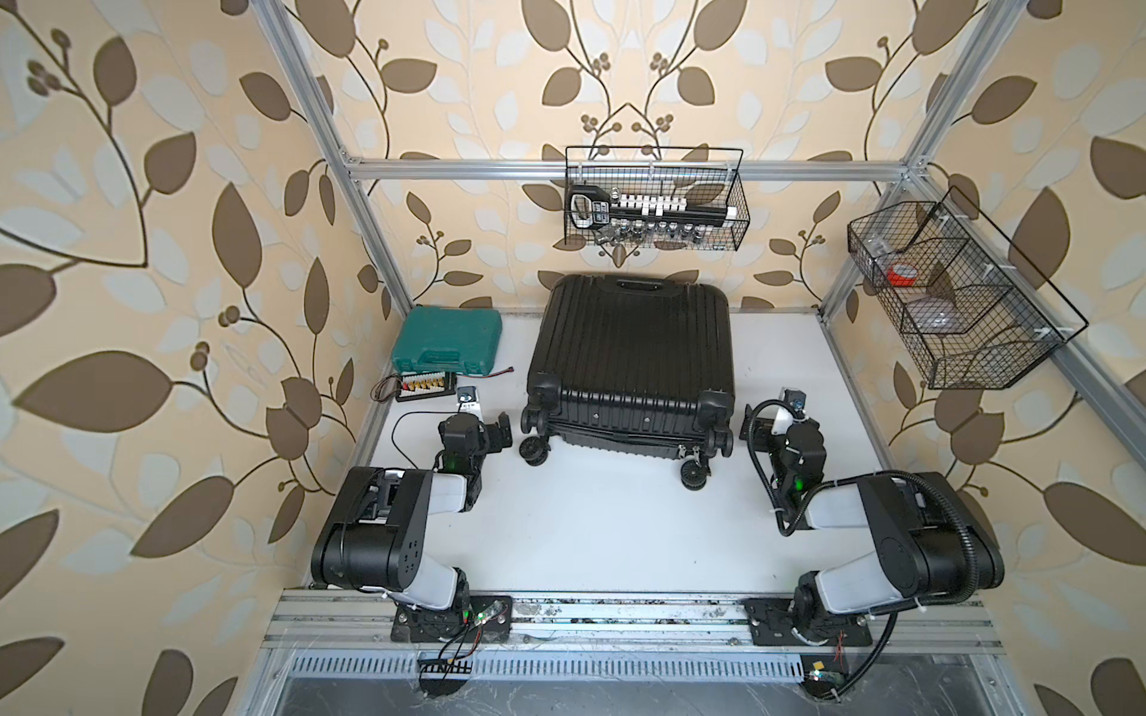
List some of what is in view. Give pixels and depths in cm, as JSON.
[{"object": "green plastic tool case", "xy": [427, 339], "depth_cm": 113.4}, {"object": "small box of brass bits", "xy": [412, 386], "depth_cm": 105.7}]
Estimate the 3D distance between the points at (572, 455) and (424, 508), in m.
0.48
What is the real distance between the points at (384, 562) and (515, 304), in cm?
89.6
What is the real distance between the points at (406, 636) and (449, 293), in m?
0.82
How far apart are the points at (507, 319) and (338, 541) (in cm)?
82.2
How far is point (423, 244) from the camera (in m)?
1.11
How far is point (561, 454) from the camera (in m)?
0.96
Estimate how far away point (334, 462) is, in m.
0.94
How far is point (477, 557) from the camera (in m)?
0.88
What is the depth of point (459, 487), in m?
0.67
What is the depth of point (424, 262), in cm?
115.2
